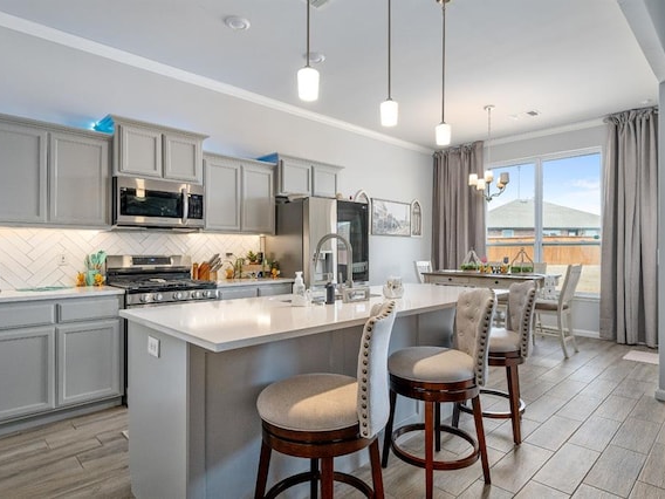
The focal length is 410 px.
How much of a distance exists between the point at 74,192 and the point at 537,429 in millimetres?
3907

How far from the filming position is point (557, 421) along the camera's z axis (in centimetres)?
287

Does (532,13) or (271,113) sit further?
(271,113)

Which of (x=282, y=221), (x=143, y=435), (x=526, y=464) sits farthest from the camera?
(x=282, y=221)

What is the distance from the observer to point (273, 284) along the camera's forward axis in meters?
4.29

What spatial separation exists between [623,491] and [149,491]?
233 cm

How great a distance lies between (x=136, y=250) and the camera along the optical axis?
3.89m

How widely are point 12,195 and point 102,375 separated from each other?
4.89ft

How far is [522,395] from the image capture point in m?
3.41

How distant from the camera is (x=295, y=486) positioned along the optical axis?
2013 millimetres

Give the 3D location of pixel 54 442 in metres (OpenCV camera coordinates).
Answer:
(-1.81, 1.26, 2.70)

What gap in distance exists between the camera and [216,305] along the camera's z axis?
2375 millimetres

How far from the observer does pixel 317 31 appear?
3.41 meters

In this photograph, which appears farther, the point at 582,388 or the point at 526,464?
the point at 582,388

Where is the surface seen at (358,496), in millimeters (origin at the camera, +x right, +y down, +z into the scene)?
(133, 1232, 2022)

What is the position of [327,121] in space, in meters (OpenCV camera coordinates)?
(-0.07, -1.77, 5.61)

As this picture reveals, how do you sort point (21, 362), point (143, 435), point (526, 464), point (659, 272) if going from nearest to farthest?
point (143, 435)
point (526, 464)
point (21, 362)
point (659, 272)

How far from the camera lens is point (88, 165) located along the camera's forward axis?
3.37 meters

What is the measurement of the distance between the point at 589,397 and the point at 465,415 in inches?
47.0

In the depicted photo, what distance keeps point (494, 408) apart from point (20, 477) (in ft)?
10.1

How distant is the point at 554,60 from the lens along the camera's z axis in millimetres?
3864

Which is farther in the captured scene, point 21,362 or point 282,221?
point 282,221

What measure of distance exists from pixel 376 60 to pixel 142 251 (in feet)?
9.53
